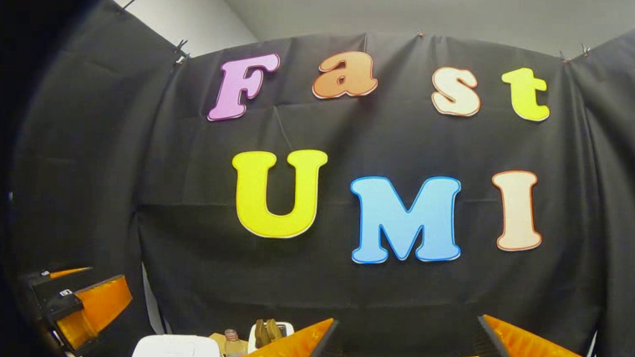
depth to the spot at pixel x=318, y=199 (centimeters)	85.2
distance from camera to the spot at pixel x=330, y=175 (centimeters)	85.9
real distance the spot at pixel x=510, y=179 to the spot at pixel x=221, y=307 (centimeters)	114.2
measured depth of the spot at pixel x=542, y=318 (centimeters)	54.3
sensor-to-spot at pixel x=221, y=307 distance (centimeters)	84.6
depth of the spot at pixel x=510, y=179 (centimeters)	72.0
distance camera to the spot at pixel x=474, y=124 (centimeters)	80.6
